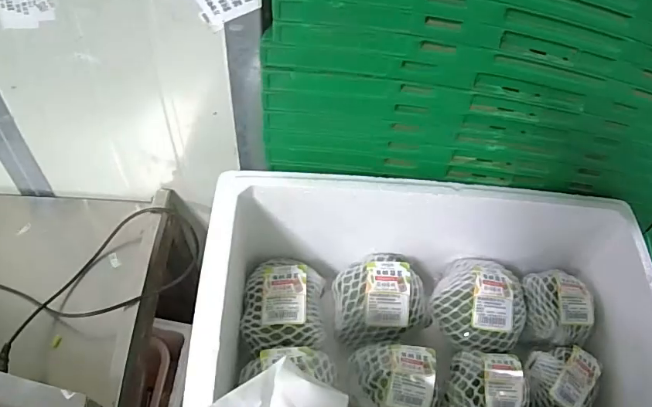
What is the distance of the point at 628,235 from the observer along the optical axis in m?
0.54

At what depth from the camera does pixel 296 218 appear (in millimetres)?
579

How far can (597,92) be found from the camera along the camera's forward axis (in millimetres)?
471

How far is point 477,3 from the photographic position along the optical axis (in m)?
0.41

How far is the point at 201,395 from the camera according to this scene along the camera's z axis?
37.9cm

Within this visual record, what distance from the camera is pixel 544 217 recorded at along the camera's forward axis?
23.50 inches

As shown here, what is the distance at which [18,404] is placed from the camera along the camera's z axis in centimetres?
43.7

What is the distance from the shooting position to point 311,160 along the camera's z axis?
1.937 feet

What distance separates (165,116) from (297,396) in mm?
419

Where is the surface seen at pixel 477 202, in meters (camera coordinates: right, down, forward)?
(0.190, -0.003, 0.577)

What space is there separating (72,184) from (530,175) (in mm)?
712

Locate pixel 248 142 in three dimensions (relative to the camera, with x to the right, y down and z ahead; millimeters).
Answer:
(-102, -81, 618)

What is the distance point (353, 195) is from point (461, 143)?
0.481 feet

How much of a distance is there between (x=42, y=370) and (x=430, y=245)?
0.60 m

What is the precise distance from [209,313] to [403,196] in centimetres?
26.6

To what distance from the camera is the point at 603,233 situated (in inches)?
22.90

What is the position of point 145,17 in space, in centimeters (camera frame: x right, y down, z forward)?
(-19.8, -21.0, 47.1)
